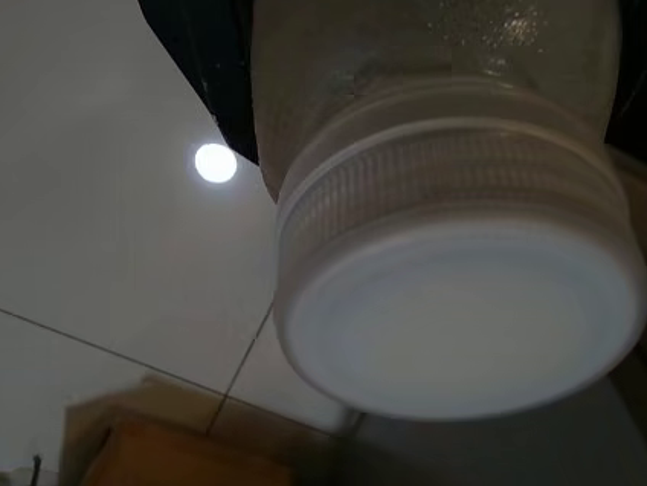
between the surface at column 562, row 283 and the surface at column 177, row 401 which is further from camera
That would be the surface at column 177, row 401.
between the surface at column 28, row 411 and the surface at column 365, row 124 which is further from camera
That would be the surface at column 28, row 411.
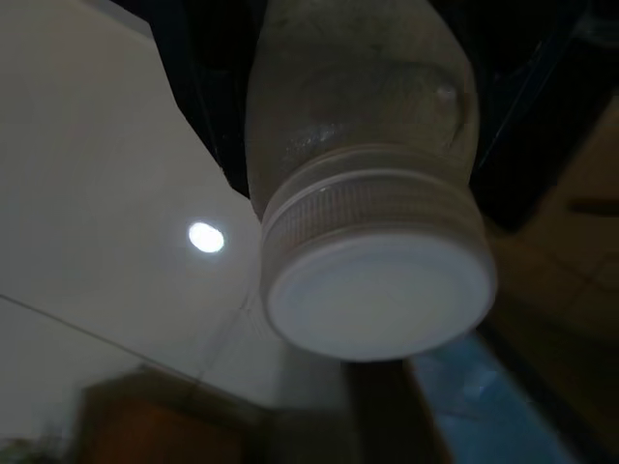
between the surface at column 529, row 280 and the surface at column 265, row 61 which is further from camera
That would be the surface at column 529, row 280.
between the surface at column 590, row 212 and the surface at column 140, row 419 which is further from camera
That would be the surface at column 590, row 212.
